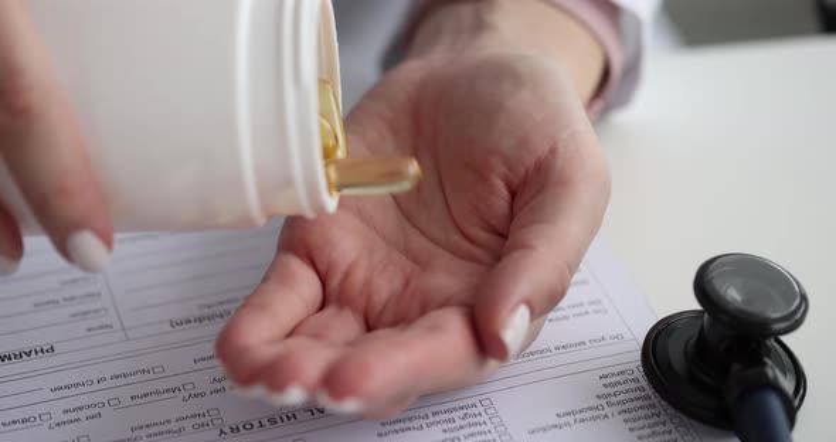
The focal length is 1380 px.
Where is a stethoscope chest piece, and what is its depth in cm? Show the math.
Pixel: (730, 343)
Endpoints: (683, 412), (781, 268)
Span in the image = √((781 - 683)² + (412 - 268)²) = 174 px
Physical span ≈ 4.1 cm
Distance from the camera = focal length · physical span / span in the image = 1380 · 4.1 / 174 = 32.5 cm
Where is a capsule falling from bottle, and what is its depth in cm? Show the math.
Pixel: (373, 176)
Endpoints: (328, 177), (420, 174)
Span in the image = √((420 - 328)² + (177 - 174)²) = 92 px
Physical span ≈ 2.1 cm
Distance from the camera = focal length · physical span / span in the image = 1380 · 2.1 / 92 = 31.5 cm
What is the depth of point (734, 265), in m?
0.330
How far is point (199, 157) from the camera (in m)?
0.296
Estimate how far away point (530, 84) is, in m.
0.371
